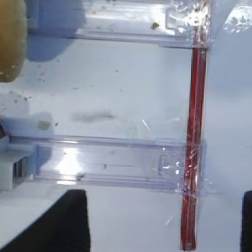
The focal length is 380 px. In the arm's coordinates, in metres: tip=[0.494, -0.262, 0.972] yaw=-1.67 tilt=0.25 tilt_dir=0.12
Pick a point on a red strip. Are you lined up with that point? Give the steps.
Red strip: at (196, 95)
Spot straight below the gripper: (176, 129)
Gap right in the image ≈ 0.014 m
Gap up in the image ≈ 0.025 m
Image right, in the arm's axes = (cos(yaw), sin(yaw)) = (cos(-1.67), sin(-1.67)) = (-0.099, -0.995)
Image up, in the arm's axes = (-sin(yaw), cos(yaw)) = (0.995, -0.099)
Move = gap right × image right + gap up × image up = 0.014 × (-0.099, -0.995) + 0.025 × (0.995, -0.099) = (0.023, -0.016) m
Goal = tip + move = (0.494, -0.262) + (0.023, -0.016) = (0.517, -0.278) m
Distance to move = √(0.023² + (-0.016)²) = 0.028 m
Lined up (within 0.02 m)? 0.028 ≥ 0.02, so no
